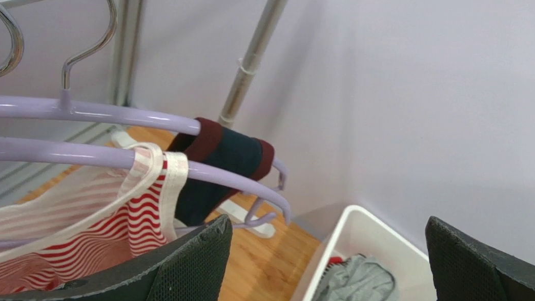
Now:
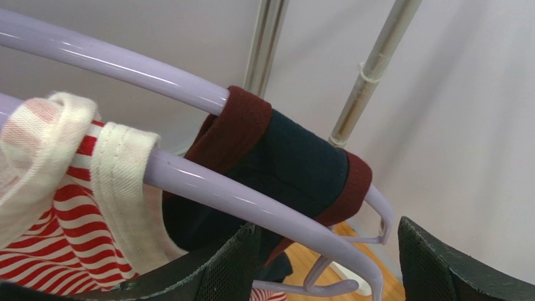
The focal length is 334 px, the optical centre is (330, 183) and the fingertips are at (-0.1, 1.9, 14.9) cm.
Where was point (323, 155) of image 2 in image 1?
[249, 145]
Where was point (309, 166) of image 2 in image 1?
[242, 154]
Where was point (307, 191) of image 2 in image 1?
[242, 167]
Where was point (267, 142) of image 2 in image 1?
[218, 146]
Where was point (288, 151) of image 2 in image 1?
[229, 148]
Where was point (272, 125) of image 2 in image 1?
[223, 135]
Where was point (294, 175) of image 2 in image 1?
[234, 160]
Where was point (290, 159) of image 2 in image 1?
[231, 152]
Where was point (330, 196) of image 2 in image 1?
[254, 166]
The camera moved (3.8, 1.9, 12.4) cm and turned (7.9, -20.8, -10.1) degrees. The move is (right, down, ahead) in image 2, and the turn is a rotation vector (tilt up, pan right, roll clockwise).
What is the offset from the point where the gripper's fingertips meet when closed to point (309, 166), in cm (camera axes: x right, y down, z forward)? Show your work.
Same point in image 1: (242, 154)
Lens distortion: small
With the camera's turn undone = (242, 154) rotated by (-7.9, 20.8, 10.1) degrees = (367, 197)
Parallax in x = 367 - 309 = 58 px
Pixels from centre = 367 - 330 = 37 px
Depth = (focal length * move right - pixels from centre * move ahead) / parallax = (334 * 3.8 - 37 * 12.4) / 58 = (1269.2 - 458.8) / 58 = 810.4 / 58 = 14.0 cm
Right of the camera = (x - centre x) * depth / focal length = (309 - 330) * 14.0 / 334 = -0.9 cm
Down from the camera = (y - centre y) * depth / focal length = (166 - 183) * 14.0 / 334 = -0.7 cm
Offset = (right, down, depth) - fingertips = (-0.9, -0.7, 14.0) - (-0.1, 1.9, 14.9) = (-0.8, -2.6, -0.9) cm
Is that point where the fingertips would close? no
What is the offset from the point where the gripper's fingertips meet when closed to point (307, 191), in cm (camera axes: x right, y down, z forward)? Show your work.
Same point in image 1: (242, 167)
Lens distortion: small
With the camera's turn undone = (242, 167) rotated by (-7.9, 20.8, 10.1) degrees = (365, 209)
Parallax in x = 365 - 307 = 58 px
Pixels from centre = 365 - 330 = 35 px
Depth = (focal length * move right - pixels from centre * move ahead) / parallax = (334 * 3.8 - 35 * 12.4) / 58 = (1269.2 - 434) / 58 = 835.2 / 58 = 14.4 cm
Right of the camera = (x - centre x) * depth / focal length = (307 - 330) * 14.4 / 334 = -1.0 cm
Down from the camera = (y - centre y) * depth / focal length = (191 - 183) * 14.4 / 334 = 0.3 cm
Offset = (right, down, depth) - fingertips = (-1.0, 0.3, 14.4) - (-0.1, 1.9, 14.9) = (-0.9, -1.6, -0.5) cm
Is that point where the fingertips would close? maybe
